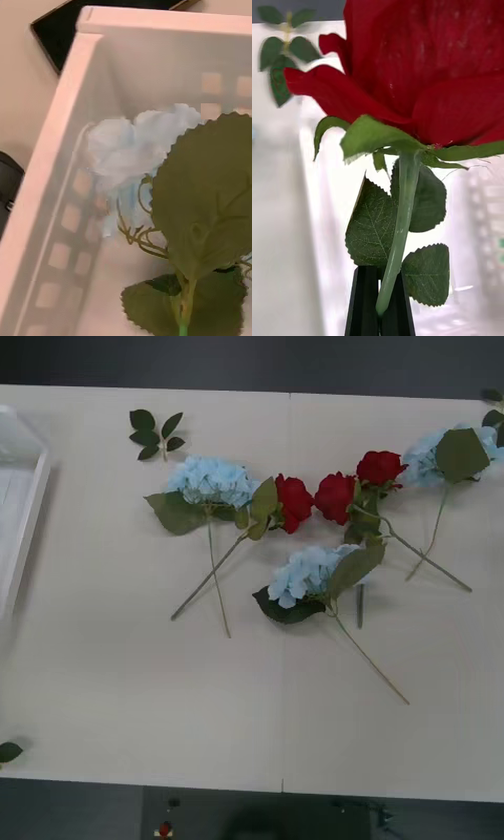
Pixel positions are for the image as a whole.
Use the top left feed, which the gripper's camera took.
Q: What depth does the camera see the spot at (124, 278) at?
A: Approx. 0.305 m.
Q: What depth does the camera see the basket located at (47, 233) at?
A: Approx. 0.240 m.
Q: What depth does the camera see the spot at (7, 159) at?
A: Approx. 0.339 m.
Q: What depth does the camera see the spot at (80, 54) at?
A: Approx. 0.252 m.
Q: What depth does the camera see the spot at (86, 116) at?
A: Approx. 0.263 m.
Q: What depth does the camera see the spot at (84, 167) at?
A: Approx. 0.273 m.
